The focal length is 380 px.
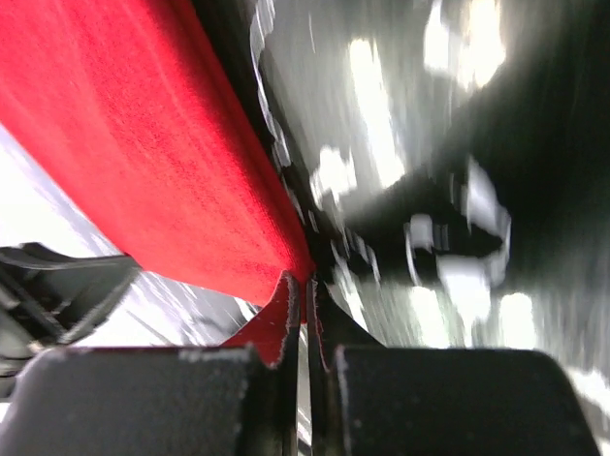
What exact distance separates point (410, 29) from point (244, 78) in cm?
5.5

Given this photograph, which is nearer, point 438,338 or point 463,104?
point 463,104

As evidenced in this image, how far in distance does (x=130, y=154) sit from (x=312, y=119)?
0.340 feet

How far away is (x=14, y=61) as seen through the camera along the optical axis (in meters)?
0.190

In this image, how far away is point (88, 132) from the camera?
18.5 cm

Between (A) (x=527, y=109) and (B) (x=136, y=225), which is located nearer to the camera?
(A) (x=527, y=109)

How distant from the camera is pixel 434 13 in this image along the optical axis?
0.224 feet

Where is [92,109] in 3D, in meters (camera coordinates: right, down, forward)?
(-0.092, -0.051, 0.165)

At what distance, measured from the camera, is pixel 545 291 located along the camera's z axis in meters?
0.086

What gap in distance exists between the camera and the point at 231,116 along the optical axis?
11.5cm

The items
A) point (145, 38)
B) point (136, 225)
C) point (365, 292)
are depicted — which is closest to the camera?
point (145, 38)

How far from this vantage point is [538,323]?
0.304ft

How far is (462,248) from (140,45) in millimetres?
108

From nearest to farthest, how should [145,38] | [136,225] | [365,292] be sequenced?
[145,38] → [365,292] → [136,225]

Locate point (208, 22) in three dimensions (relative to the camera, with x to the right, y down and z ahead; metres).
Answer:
(-0.027, -0.059, 0.108)

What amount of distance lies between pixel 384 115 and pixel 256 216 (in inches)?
2.30

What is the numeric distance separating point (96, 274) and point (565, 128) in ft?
1.104

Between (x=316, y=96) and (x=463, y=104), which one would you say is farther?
(x=316, y=96)

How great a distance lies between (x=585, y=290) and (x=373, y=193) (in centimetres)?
5.3

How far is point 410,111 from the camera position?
0.272ft

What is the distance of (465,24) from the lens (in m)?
0.066

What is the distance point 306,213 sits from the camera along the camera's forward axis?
0.131 m

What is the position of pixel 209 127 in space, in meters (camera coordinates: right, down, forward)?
(-0.029, -0.031, 0.117)
